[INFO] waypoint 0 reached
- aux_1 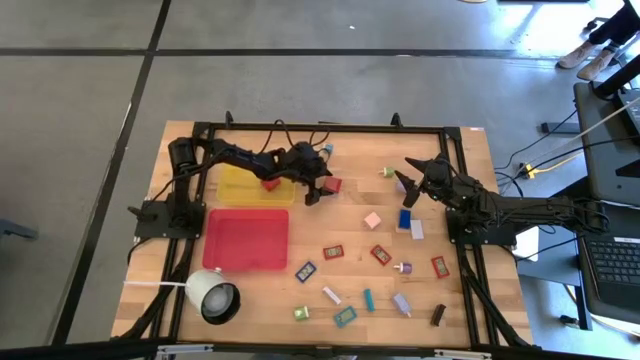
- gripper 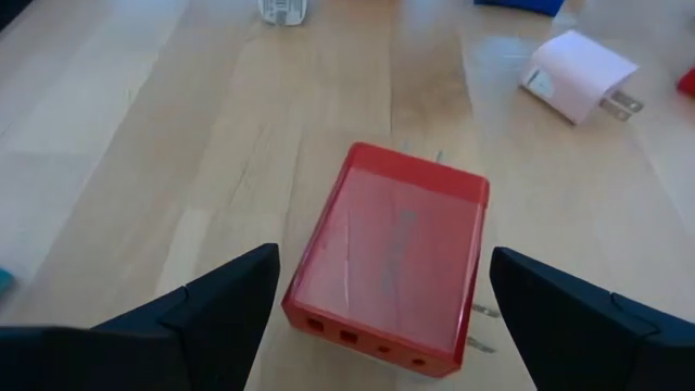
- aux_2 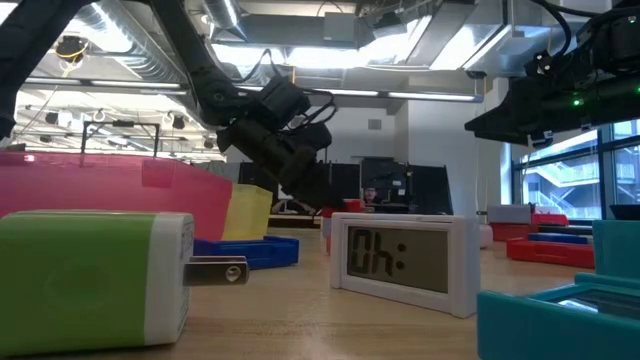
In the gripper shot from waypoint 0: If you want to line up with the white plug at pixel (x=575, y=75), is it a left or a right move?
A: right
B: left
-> A
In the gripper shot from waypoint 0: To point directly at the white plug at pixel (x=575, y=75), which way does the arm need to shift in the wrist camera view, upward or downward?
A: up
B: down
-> A
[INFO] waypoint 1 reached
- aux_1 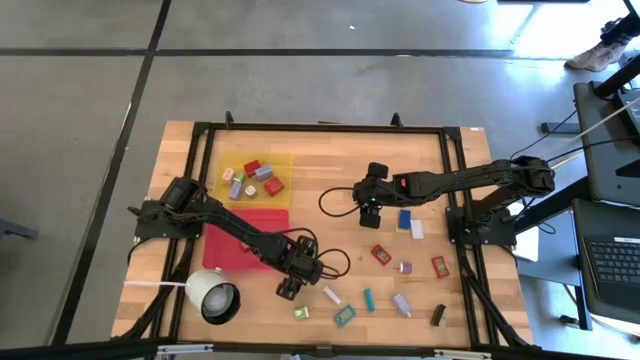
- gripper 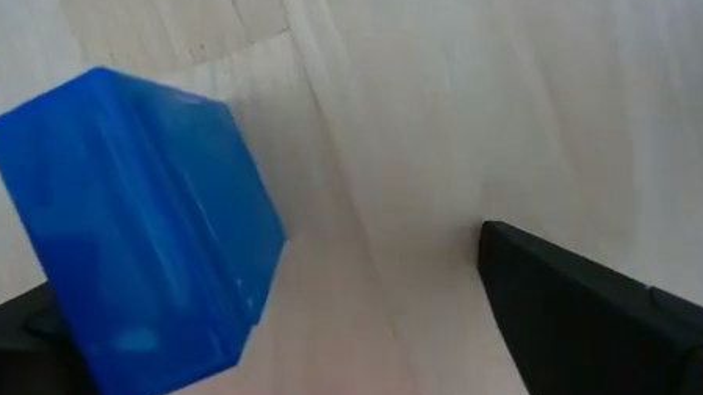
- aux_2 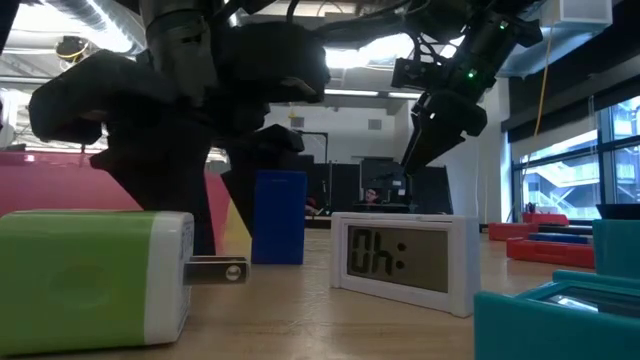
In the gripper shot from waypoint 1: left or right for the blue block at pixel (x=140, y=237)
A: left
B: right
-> A
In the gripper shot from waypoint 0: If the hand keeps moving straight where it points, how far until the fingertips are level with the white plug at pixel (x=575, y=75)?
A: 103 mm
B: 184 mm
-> A
